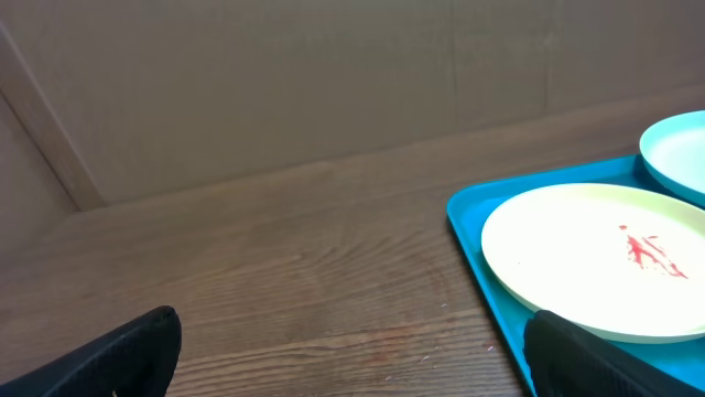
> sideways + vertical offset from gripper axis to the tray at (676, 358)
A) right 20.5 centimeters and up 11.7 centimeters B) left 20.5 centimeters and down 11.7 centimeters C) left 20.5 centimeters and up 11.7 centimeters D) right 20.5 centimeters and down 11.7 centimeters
D
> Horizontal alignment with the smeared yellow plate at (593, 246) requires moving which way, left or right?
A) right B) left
A
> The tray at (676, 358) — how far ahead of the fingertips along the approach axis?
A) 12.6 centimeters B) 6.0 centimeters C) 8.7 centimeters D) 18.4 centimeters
C
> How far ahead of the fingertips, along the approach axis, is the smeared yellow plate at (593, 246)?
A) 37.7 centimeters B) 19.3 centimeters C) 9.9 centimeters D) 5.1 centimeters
B
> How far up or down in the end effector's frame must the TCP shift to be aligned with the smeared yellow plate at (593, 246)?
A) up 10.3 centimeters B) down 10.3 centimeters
B
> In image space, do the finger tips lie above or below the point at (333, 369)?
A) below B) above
B
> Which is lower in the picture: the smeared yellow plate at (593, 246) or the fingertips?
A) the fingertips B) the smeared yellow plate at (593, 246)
A
